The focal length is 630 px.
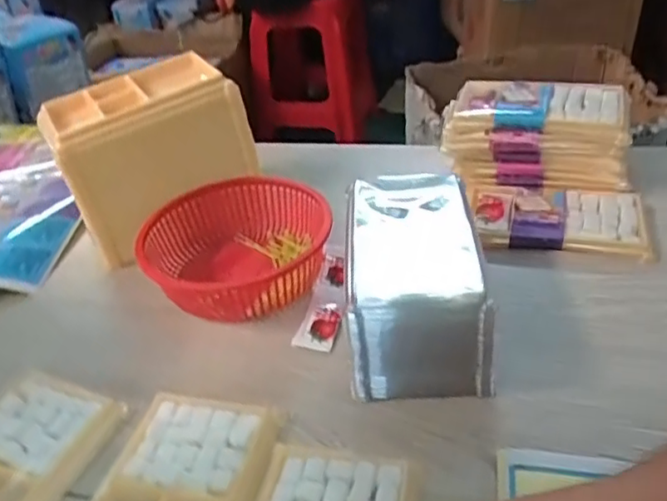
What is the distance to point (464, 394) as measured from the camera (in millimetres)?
358

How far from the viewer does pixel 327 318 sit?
0.418m

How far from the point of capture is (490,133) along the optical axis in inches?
20.57

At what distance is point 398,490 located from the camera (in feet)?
0.987

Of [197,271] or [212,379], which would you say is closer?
[212,379]

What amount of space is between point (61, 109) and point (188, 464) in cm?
31.3

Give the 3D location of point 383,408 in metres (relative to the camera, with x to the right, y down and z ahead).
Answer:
(0.028, 0.089, 0.356)

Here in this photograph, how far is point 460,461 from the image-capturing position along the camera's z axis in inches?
12.79

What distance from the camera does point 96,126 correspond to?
0.451 m

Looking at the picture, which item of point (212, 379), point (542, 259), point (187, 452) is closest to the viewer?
point (187, 452)

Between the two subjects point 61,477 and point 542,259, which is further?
point 542,259

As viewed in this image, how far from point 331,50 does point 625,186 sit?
2.138 metres

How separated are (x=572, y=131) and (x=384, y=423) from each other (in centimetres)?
28.1

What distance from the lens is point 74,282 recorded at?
1.634 feet

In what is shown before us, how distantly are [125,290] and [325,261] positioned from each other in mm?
158

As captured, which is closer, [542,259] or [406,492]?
[406,492]

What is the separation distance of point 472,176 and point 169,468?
0.354 m

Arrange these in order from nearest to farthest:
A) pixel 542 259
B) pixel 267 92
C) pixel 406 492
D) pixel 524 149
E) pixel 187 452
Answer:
1. pixel 406 492
2. pixel 187 452
3. pixel 542 259
4. pixel 524 149
5. pixel 267 92

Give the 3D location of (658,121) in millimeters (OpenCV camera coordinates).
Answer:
(832, -331, 1615)

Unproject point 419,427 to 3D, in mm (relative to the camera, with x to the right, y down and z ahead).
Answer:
(47, 97, 344)

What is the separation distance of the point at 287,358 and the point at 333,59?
2.323 metres

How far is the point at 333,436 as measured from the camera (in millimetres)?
346

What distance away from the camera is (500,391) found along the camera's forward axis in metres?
0.359
